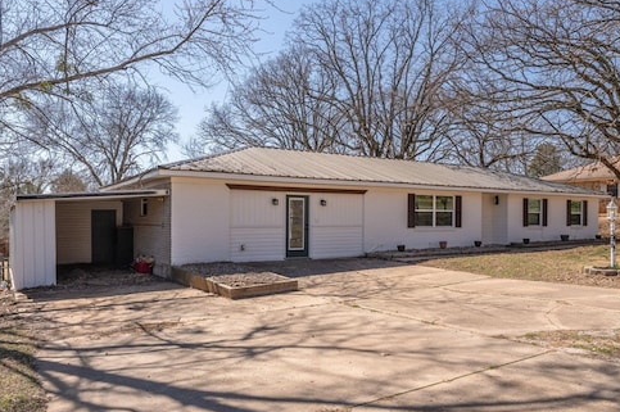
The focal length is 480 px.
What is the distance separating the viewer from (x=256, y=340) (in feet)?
18.9

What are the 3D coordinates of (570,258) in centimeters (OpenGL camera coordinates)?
(772, -156, -1408)

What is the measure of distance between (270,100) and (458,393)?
32.3m

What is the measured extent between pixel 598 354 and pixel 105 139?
34480 millimetres

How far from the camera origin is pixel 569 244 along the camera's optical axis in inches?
787

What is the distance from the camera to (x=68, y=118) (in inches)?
420

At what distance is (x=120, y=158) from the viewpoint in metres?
39.2

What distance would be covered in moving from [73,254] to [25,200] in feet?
17.0

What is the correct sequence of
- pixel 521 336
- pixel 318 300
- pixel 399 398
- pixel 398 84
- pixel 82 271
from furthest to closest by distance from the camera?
pixel 398 84
pixel 82 271
pixel 318 300
pixel 521 336
pixel 399 398

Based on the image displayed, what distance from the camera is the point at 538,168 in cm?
4172

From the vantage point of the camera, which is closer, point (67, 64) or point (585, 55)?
point (67, 64)

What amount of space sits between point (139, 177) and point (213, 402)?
9641mm

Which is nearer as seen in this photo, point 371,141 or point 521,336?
point 521,336

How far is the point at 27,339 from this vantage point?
6.02 m

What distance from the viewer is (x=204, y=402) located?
12.6 feet

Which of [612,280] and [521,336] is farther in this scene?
[612,280]

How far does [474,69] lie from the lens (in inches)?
625

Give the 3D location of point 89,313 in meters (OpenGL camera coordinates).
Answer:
(-3.50, -1.71, -7.62)

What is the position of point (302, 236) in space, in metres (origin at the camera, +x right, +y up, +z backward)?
(-0.22, -0.90, -13.93)

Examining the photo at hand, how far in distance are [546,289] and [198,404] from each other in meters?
7.73

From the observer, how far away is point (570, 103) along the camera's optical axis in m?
15.2

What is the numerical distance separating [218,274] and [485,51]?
1100cm

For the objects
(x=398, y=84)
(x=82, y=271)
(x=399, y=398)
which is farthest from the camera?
(x=398, y=84)
